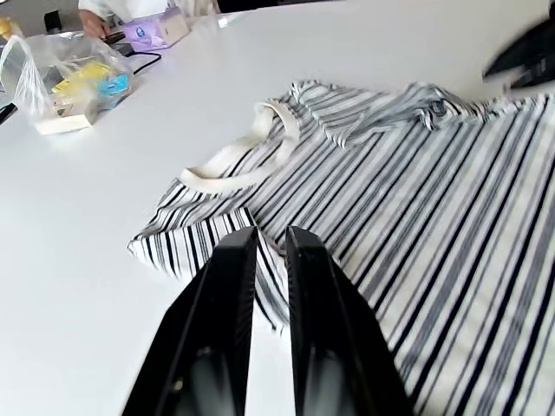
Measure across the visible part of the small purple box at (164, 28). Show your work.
Real size: about 15.6 cm
Opposite edges: (128, 40), (185, 22)
Size in the image = sqrt((185 - 128)^2 + (40 - 22)^2) = 60 px
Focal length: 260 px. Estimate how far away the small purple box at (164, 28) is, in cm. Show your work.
Depth = focal length * real size / size in the image = 260 * 15.6 / 60 = 67.6 cm
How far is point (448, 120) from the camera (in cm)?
24.7
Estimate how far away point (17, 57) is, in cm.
38.0
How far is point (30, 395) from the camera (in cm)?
19.2
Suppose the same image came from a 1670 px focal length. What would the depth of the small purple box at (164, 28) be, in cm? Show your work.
Depth = focal length * real size / size in the image = 1670 * 15.6 / 60 = 434.2 cm
